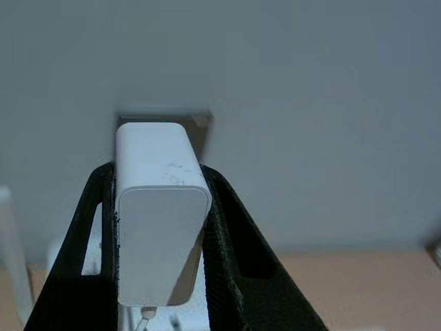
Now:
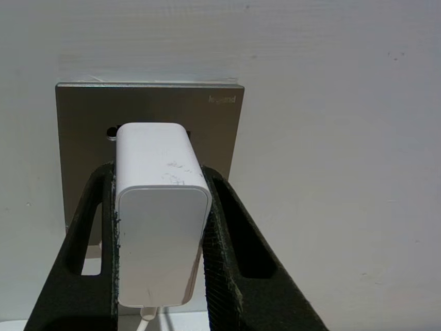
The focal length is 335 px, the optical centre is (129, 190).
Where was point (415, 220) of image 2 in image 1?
[325, 182]
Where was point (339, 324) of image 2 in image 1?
[280, 244]
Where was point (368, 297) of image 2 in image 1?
[297, 227]
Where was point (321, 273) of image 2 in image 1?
[270, 212]
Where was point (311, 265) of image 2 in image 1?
[264, 207]
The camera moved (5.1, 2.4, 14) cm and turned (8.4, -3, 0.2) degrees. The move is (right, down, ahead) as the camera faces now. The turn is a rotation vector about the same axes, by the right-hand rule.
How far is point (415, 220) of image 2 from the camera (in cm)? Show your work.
Match in image 1: (325, 182)
Lens distortion: too large to triangulate
Estimated depth ≈ 21.2 cm
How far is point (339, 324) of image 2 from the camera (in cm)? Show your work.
Match in image 1: (280, 244)
Lens distortion: small
With the camera's turn undone = (280, 244) rotated by (-8.4, 3, -0.2) degrees = (308, 298)
Shift in x = 308 - 339 = -31 px
Pixels from centre = 308 - 129 = 179 px
Depth = (focal length · move right - pixels from centre · move ahead) / shift = (335 · 5.1 - 179 · 14) / (-31) = (1708.5 - 2506) / (-31) = -797.5 / (-31) = 25.7 cm
